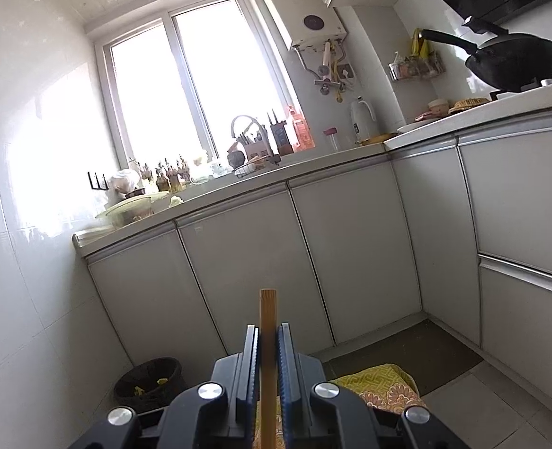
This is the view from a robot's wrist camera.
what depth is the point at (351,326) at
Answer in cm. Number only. 106
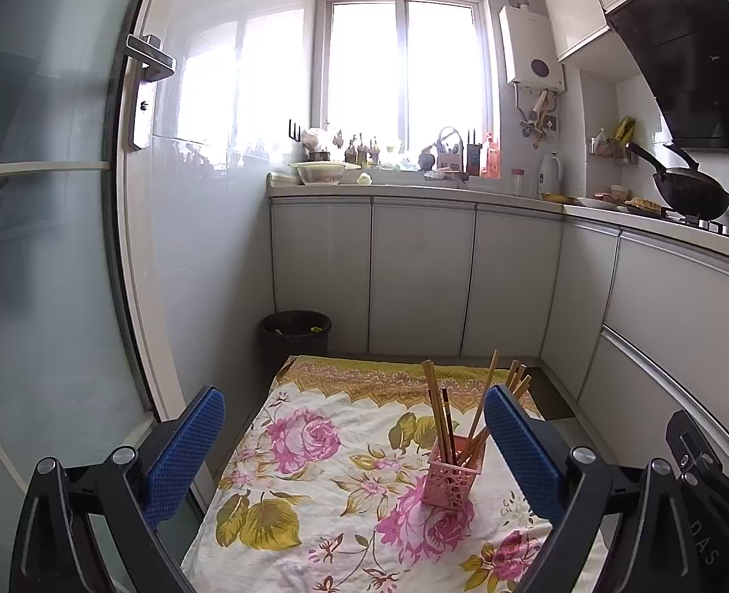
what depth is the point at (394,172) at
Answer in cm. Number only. 166
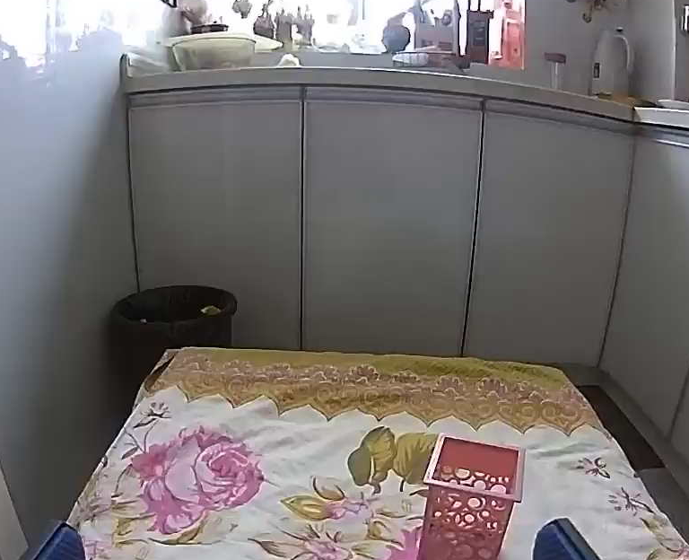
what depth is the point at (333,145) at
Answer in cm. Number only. 122
